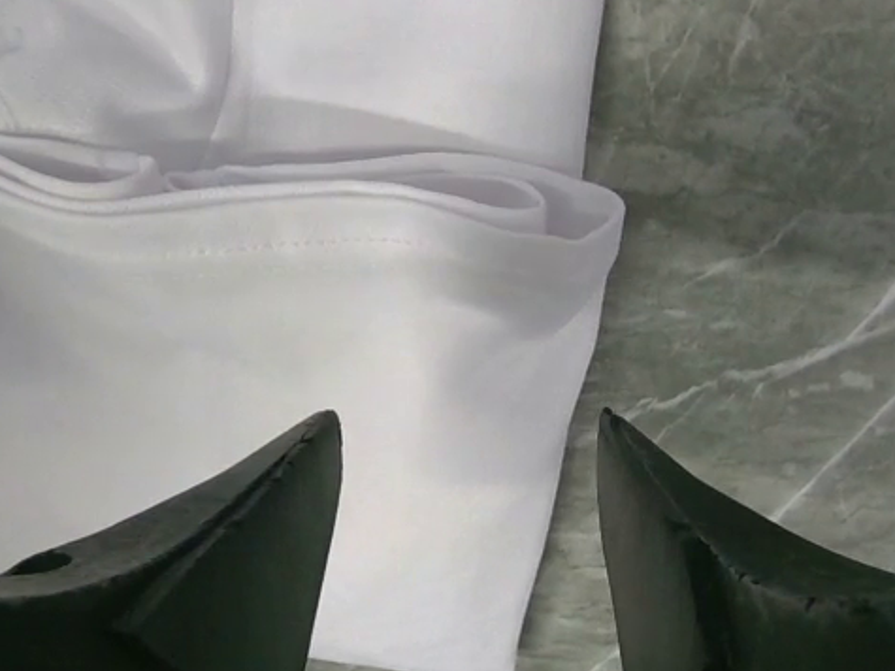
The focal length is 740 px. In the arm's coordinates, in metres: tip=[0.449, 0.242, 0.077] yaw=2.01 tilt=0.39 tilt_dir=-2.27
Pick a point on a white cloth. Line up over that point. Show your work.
White cloth: pixel (119, 298)
Spot straight below the gripper: (498, 332)
Offset right in the picture ≈ -0.104 m
Offset up in the picture ≈ -0.001 m
Picture right, in the arm's axes = (cos(yaw), sin(yaw)) = (cos(2.01), sin(2.01)) = (-0.425, 0.905)
Picture up, in the arm's axes = (-sin(yaw), cos(yaw)) = (-0.905, -0.425)
Move = offset right · picture right + offset up · picture up = -0.104 · (-0.425, 0.905) + (-0.001) · (-0.905, -0.425) = (0.045, -0.094) m
Target = tip + move = (0.449, 0.242) + (0.045, -0.094) = (0.494, 0.148) m
Distance to move = √(0.045² + (-0.094)²) = 0.104 m
Lined up already (within 0.02 m)? 0.104 ≥ 0.02, so no
